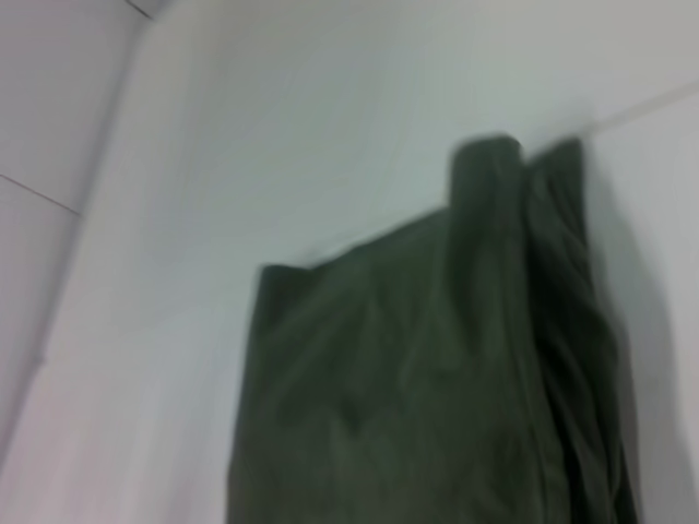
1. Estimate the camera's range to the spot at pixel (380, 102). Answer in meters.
About 0.523 m.
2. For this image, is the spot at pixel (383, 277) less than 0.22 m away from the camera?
No
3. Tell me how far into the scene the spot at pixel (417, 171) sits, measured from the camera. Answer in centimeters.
It's roughly 45.6 cm from the lens.
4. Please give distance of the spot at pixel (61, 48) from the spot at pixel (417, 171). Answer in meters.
roughly 0.759 m
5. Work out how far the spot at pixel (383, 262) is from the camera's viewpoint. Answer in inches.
17.4 in from the camera.
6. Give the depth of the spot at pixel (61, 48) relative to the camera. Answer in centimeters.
Maybe 98.8 cm.
